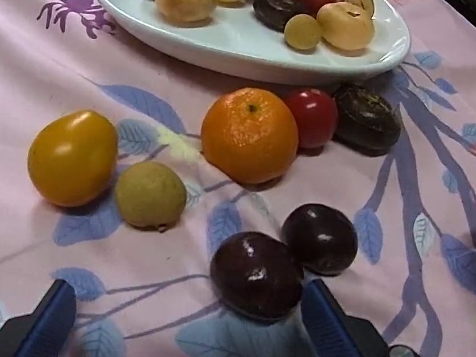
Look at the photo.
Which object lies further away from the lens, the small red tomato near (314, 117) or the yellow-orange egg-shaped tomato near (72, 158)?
Probably the small red tomato.
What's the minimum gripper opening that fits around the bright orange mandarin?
About 1.7 in, judging by the image.
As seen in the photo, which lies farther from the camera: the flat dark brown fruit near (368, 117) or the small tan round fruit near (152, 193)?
I'd go with the flat dark brown fruit.
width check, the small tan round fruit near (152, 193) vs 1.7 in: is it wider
No.
